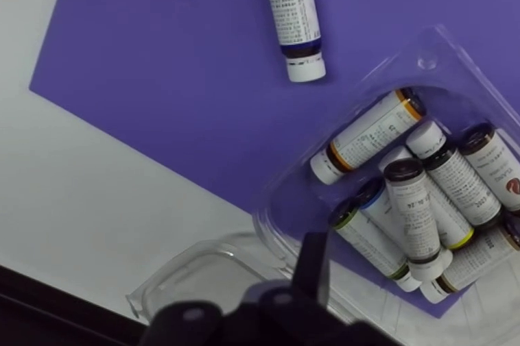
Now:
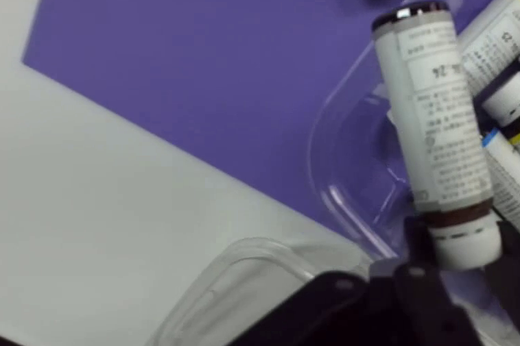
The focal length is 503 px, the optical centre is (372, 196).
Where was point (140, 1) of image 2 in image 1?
[125, 56]
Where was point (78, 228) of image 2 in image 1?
[80, 208]
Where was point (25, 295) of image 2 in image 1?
[40, 248]
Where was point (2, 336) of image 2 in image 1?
[24, 273]
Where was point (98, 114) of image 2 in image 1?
[93, 131]
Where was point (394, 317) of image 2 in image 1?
on the gripper
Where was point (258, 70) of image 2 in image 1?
[217, 115]
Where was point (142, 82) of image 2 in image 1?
[128, 114]
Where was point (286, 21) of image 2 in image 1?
[239, 84]
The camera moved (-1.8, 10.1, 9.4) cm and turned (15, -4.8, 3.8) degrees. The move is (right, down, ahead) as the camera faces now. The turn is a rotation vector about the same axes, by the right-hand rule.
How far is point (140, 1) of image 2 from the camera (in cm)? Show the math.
Match in image 1: (125, 56)
Lens distortion: small
Corrected for the turn = (125, 56) rotated by (-15, 4.8, -3.8) degrees = (179, 208)
Parallax in y = 208 − 1 = 207 px
Pixels from centre = 208 − 196 = 12 px
Depth = (focal length × move down − pixels from centre × move ahead) ÷ parallax = (503 × 10.1 − 12 × 9.4) ÷ 207 = (5080.3 − 112.8) ÷ 207 = 4967.5 ÷ 207 = 24.0 cm
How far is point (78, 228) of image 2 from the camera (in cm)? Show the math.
Match in image 1: (80, 208)
Lens distortion: small
Corrected for the turn = (80, 208) rotated by (-15, 4.8, -3.8) degrees = (128, 359)
Parallax in y = 359 − 228 = 131 px
Pixels from centre = 359 − 196 = 163 px
Depth = (focal length × move down − pixels from centre × move ahead) ÷ parallax = (503 × 10.1 − 163 × 9.4) ÷ 131 = (5080.3 − 1532.2) ÷ 131 = 3548.1 ÷ 131 = 27.1 cm
